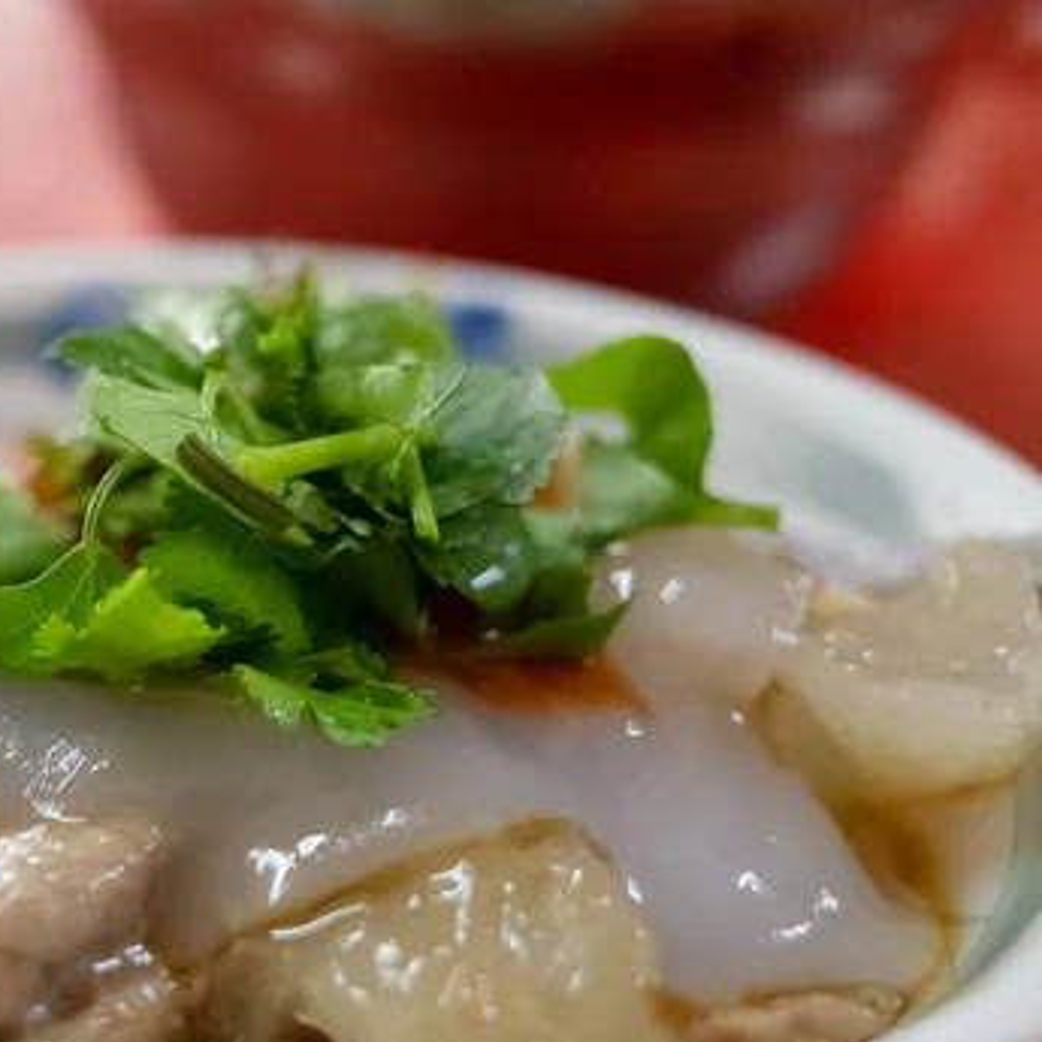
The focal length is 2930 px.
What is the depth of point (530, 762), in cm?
18.8
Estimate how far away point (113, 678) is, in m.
0.19
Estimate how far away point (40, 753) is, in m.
0.19
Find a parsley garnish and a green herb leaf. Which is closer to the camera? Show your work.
Parsley garnish: at (306, 508), depth ≈ 18.8 cm
Green herb leaf: at (650, 439), depth ≈ 21.3 cm
Depths: 18.8 < 21.3
Answer: parsley garnish
